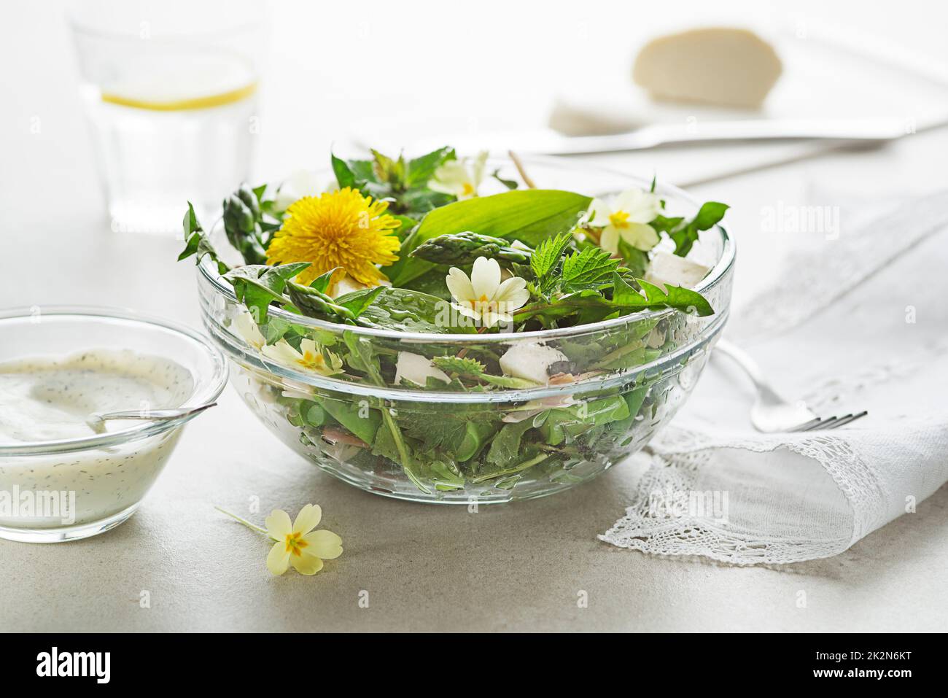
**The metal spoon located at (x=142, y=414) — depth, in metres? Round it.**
The z-distance from the camera to the metal spoon located at (x=142, y=414) is 0.59 m.

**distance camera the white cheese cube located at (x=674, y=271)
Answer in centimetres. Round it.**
The z-distance from the camera to the white cheese cube located at (x=674, y=271) is 63 cm.

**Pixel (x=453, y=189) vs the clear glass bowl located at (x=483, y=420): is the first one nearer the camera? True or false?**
False

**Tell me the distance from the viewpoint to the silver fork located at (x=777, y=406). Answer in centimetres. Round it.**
The camera sees the silver fork located at (x=777, y=406) at a depth of 71 cm.

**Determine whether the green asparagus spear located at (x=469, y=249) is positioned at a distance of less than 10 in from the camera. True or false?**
False

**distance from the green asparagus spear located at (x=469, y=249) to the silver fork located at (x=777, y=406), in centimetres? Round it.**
The direct distance between the green asparagus spear located at (x=469, y=249) and the silver fork located at (x=777, y=406) works out to 18 cm.

